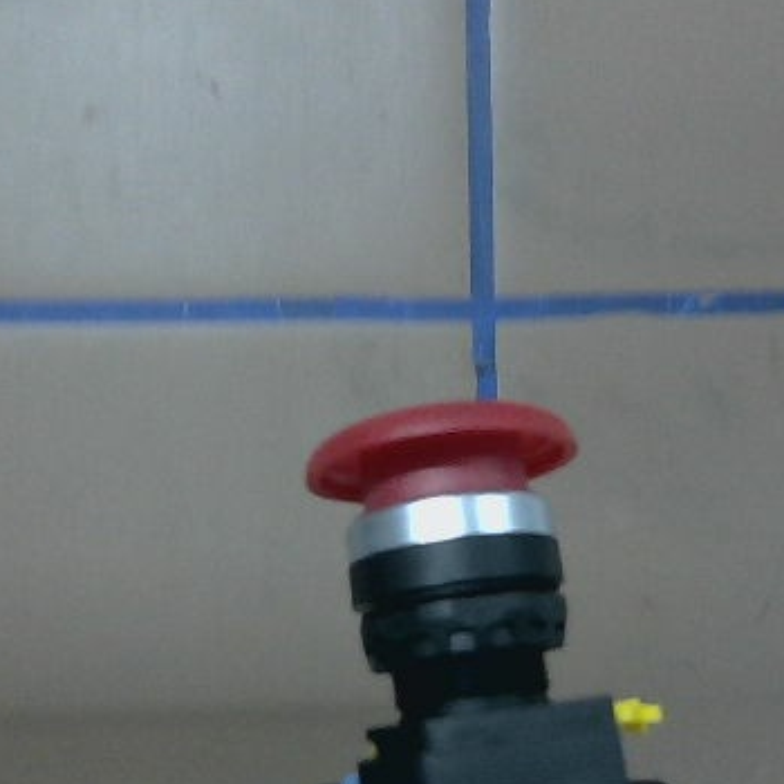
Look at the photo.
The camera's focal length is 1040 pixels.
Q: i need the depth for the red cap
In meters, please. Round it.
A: 0.15 m
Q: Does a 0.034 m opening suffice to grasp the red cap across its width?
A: Yes
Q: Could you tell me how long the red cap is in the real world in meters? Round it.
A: 0.04 m
